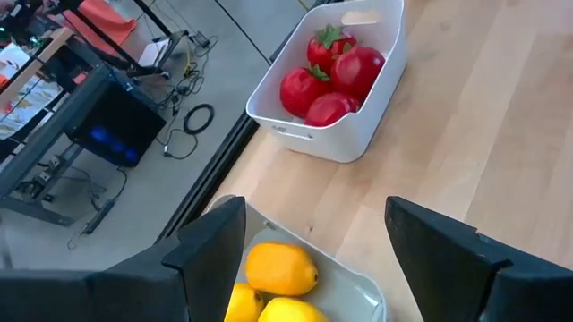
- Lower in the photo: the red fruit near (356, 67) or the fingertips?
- The fingertips.
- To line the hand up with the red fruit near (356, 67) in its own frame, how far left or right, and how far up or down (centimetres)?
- 6.7 cm right; 4.6 cm up.
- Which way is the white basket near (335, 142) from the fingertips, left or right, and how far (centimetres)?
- 3.8 cm right.
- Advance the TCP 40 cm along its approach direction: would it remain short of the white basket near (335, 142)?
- No.
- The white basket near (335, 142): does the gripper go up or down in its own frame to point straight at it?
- Down.
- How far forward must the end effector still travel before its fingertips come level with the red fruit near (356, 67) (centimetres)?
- 25.3 cm.
